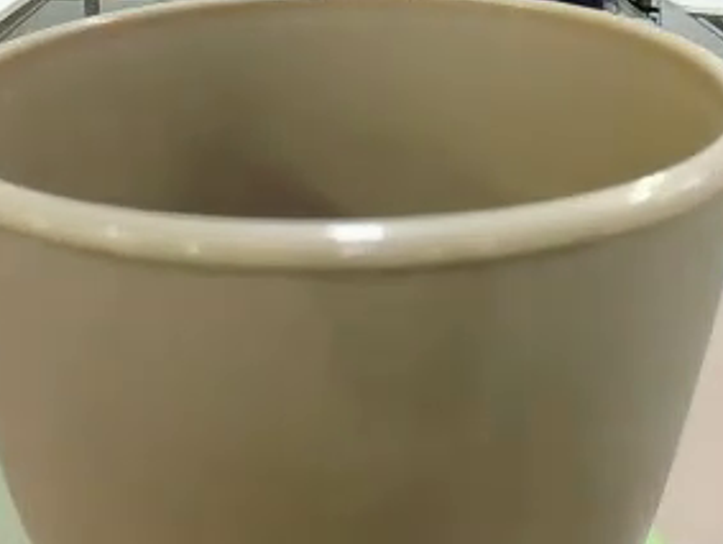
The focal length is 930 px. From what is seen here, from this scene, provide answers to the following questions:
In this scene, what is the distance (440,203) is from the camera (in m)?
0.124

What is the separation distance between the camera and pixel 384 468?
0.208 ft

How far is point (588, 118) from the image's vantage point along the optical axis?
10.7 cm

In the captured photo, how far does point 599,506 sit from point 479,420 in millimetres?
21

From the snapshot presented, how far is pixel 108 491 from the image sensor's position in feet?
0.225

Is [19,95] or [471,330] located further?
[19,95]

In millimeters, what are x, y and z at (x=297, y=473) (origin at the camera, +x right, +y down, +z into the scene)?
(-4, 14, 63)

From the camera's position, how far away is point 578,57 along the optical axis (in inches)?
4.18

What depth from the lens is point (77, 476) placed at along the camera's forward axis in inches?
2.75

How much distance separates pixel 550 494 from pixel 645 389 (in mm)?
11

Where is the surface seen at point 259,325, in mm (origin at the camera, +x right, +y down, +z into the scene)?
(-6, 3, 57)

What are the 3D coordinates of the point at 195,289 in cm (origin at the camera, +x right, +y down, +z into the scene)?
(-1.0, 0.1, 5.6)

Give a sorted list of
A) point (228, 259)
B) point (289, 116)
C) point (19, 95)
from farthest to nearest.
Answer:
point (289, 116), point (19, 95), point (228, 259)

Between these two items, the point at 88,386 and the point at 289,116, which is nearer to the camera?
the point at 88,386

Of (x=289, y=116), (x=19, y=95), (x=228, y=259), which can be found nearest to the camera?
(x=228, y=259)

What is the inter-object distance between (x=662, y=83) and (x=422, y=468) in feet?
0.175

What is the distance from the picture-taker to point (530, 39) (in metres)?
0.110

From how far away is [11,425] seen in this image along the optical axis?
7.3cm

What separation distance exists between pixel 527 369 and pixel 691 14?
2080 mm

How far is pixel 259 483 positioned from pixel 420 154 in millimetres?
69

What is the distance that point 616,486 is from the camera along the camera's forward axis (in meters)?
0.076

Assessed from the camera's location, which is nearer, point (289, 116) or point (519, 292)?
point (519, 292)

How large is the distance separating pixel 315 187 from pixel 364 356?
2.78 inches
